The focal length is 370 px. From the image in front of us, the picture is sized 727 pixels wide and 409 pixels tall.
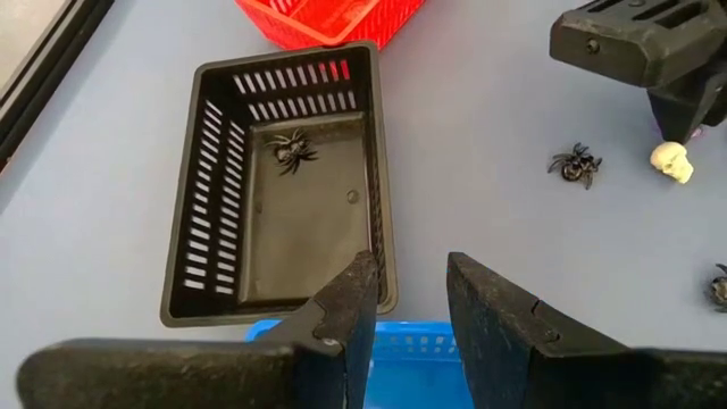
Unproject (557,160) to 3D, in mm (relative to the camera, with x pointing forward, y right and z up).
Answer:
(231, 120, 30)

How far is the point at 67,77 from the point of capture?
1.039ft

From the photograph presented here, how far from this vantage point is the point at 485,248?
21.8cm

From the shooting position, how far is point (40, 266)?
254 mm

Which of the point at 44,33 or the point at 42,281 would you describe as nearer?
the point at 42,281

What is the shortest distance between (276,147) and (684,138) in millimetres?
251

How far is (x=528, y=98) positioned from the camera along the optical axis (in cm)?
25.0

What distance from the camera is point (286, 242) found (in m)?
0.23

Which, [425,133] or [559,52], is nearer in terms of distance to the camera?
[559,52]

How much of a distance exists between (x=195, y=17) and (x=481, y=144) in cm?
27.1

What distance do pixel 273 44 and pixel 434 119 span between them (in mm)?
150

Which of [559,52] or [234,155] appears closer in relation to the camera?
[559,52]

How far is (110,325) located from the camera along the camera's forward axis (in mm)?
232

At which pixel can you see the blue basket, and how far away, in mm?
(414, 373), 200 mm

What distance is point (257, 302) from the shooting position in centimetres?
22.1

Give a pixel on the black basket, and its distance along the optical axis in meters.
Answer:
(284,193), 0.247 meters

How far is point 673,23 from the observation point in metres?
0.14

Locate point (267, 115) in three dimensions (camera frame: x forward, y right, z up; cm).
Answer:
(25.7, -6.9, 6.5)

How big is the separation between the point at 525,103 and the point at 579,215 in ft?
0.27
